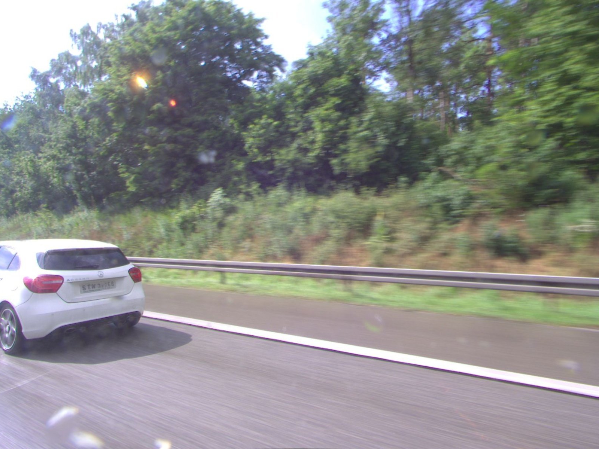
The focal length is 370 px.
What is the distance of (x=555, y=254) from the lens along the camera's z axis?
31.6ft

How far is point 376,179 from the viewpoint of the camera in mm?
16175

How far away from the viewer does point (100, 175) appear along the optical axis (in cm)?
2489

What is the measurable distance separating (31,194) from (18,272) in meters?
30.8

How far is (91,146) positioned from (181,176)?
915cm

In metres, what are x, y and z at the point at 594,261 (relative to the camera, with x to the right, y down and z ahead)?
(6.99, 0.85, 8.77)

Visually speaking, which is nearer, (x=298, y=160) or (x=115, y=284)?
(x=115, y=284)

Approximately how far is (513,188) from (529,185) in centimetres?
52

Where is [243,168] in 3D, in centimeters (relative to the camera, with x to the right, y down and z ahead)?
(-291, -276, 1904)

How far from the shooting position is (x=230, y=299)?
872cm

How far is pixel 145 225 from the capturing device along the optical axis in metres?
19.6

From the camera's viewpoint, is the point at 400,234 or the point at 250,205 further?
the point at 250,205

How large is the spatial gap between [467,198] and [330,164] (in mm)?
7427

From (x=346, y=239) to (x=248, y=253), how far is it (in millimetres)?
3901

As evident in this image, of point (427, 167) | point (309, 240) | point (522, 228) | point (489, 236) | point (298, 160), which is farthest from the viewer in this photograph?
point (298, 160)

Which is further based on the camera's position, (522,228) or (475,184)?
(475,184)

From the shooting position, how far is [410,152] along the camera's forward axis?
49.5ft

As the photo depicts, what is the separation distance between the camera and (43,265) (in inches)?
178

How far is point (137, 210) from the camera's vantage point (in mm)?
21829

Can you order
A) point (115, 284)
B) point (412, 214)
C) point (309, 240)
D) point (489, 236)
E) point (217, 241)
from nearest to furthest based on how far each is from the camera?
1. point (115, 284)
2. point (489, 236)
3. point (412, 214)
4. point (309, 240)
5. point (217, 241)

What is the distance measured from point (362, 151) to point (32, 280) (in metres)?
12.0

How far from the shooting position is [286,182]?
17.7 meters

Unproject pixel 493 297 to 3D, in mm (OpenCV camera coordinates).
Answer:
(4725, 1713, 8978)
